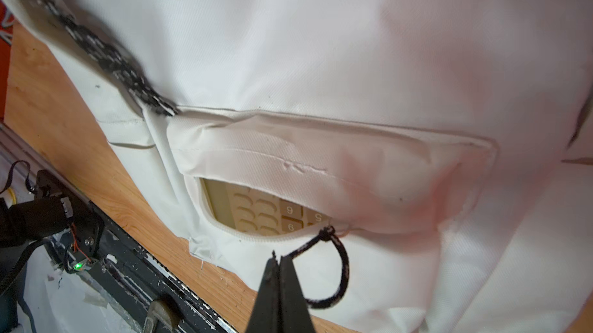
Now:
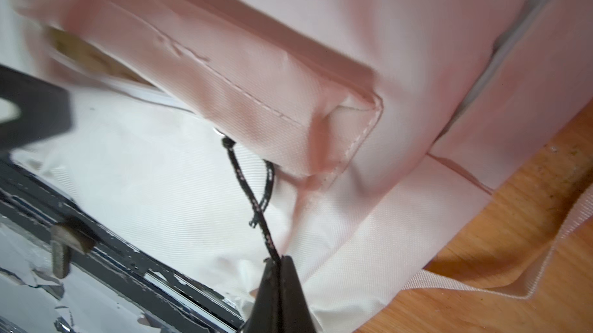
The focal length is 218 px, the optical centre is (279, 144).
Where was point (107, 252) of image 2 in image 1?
[187, 331]
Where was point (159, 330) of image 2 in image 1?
out of view
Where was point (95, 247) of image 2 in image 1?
[178, 324]
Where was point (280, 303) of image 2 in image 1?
on the gripper
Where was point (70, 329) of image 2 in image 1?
out of view
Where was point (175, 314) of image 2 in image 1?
out of view
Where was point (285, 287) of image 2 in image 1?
on the gripper
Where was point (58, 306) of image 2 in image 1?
out of view
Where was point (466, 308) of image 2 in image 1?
out of view
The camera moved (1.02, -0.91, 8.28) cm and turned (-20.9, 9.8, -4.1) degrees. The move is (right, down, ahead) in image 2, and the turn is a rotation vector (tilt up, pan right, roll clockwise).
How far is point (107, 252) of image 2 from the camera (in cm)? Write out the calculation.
Match in image 1: (187, 331)
Lens distortion: small, but non-square pixels can throw off triangulation
Depth: about 27.0 cm
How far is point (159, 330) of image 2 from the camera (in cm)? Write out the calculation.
Match in image 1: out of view, so can't triangulate
Depth: about 30.9 cm
